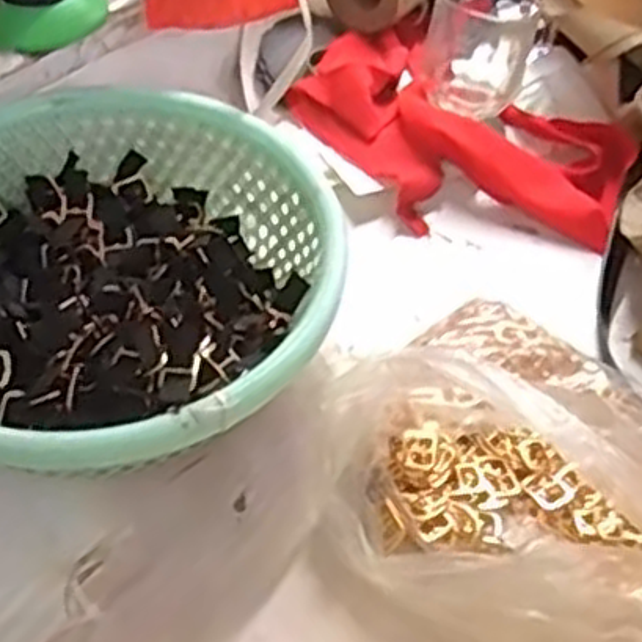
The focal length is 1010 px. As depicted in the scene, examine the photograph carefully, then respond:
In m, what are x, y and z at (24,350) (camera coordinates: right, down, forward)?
(-0.152, 0.015, 0.513)

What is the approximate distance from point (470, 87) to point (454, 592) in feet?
1.27

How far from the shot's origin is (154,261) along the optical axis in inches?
21.81

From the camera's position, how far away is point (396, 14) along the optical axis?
0.75m

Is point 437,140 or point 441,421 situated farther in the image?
point 437,140

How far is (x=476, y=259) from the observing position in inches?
26.14

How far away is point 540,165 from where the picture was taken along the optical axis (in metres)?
0.66

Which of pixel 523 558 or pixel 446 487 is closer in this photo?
pixel 523 558

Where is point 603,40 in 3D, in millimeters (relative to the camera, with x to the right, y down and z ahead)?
(185, -185, 661)

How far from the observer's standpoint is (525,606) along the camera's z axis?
471 millimetres

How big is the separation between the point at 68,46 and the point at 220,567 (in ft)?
1.19

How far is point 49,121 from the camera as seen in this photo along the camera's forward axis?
2.050 ft

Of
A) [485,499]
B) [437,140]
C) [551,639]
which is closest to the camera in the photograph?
[551,639]

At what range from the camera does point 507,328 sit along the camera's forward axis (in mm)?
590

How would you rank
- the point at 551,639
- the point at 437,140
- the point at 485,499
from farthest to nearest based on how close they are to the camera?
the point at 437,140, the point at 485,499, the point at 551,639

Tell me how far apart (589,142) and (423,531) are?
329mm

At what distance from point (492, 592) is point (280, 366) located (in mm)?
141

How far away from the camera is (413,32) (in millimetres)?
762

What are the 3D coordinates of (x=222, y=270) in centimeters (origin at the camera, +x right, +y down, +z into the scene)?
(-5.6, -2.9, 56.5)

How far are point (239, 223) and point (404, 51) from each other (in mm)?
221

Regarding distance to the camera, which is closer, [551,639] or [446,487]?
[551,639]

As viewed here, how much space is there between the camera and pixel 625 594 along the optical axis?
46.7 centimetres

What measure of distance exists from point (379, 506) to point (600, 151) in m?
0.32
